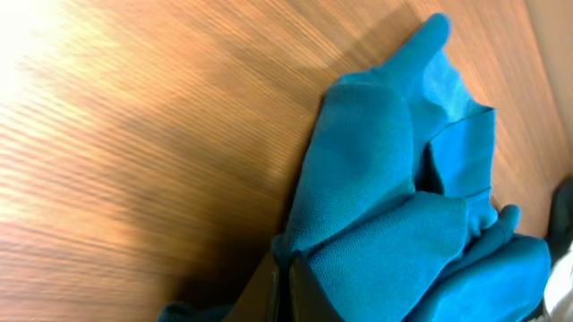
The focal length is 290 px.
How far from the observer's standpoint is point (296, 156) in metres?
0.168

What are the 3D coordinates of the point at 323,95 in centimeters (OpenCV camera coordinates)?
(2.2, -4.0, 17.5)

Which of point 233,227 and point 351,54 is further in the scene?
point 351,54

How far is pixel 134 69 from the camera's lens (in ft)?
0.375

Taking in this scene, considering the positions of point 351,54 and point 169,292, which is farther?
point 351,54

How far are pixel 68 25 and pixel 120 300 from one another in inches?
4.25

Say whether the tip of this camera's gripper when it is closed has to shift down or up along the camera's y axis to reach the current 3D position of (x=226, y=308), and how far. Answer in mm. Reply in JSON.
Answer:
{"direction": "down", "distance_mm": 38}

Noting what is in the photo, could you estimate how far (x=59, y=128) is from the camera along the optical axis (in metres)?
0.102

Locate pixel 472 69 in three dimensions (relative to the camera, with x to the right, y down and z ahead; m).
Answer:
(0.185, -0.093, 0.287)

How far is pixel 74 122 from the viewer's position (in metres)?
0.105

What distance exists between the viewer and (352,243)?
0.413 ft

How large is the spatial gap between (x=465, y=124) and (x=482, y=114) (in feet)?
0.096

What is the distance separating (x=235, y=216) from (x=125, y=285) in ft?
0.180

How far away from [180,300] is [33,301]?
0.054 metres

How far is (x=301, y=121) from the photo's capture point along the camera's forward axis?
0.167 meters

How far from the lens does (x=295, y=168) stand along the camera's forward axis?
0.168m

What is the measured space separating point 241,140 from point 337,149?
0.156ft

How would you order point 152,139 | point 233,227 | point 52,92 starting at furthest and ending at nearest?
point 233,227, point 152,139, point 52,92

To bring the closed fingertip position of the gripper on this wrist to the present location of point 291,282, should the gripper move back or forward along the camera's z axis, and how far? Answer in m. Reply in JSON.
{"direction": "back", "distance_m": 0.024}

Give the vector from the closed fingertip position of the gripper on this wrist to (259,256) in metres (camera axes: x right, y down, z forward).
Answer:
(-0.014, 0.018, 0.065)

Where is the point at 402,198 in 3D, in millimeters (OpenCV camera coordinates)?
(62, 20, 156)

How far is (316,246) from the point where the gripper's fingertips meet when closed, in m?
0.023

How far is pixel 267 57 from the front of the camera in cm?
14.9

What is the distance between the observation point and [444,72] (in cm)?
23.9

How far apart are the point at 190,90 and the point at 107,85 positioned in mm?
32

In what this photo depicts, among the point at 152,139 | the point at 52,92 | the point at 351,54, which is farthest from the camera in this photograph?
the point at 351,54

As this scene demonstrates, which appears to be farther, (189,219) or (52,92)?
(189,219)
